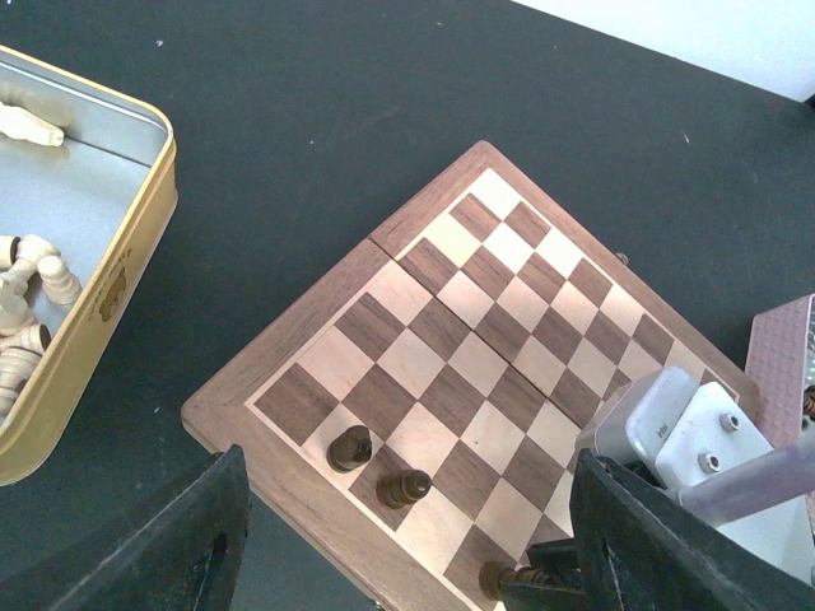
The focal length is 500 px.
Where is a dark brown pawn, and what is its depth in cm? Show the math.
Position in the image: (349, 452)
Edge pixels: (341, 434), (359, 465)
Span in the image = √((359 − 341)² + (465 − 434)²) = 36 px
Actual span ≈ 1.6 cm
Distance = focal length × actual span ÷ span in the image = 500 × 1.6 ÷ 36 = 22.2 cm
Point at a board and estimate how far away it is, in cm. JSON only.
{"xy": [474, 331], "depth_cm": 30.2}
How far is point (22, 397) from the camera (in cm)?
17.8
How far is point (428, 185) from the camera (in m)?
0.34
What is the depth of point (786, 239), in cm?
53.1
